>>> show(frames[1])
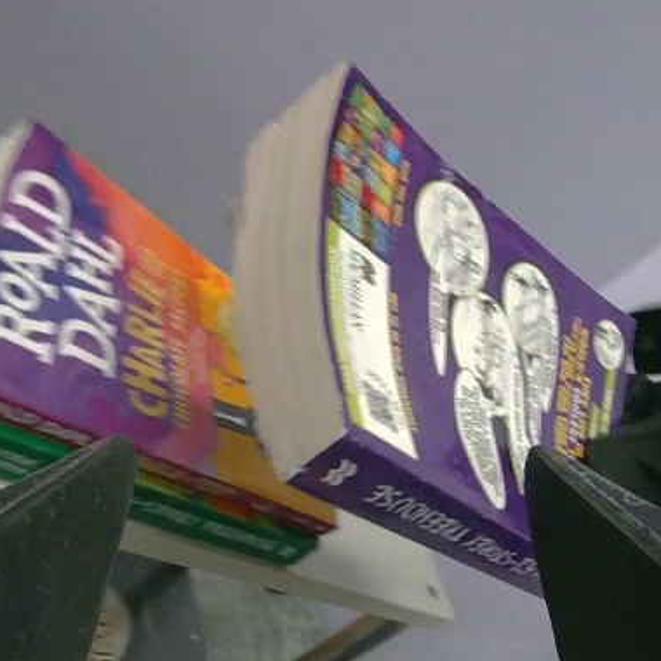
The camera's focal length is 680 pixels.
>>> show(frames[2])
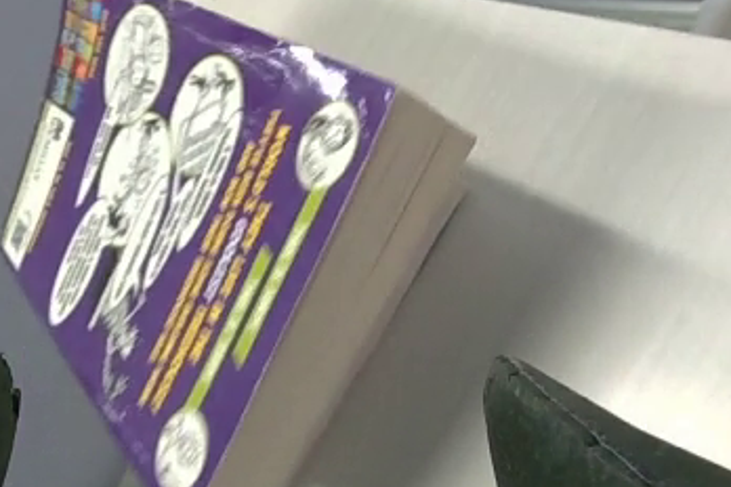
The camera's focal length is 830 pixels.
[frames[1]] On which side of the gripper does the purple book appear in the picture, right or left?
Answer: right
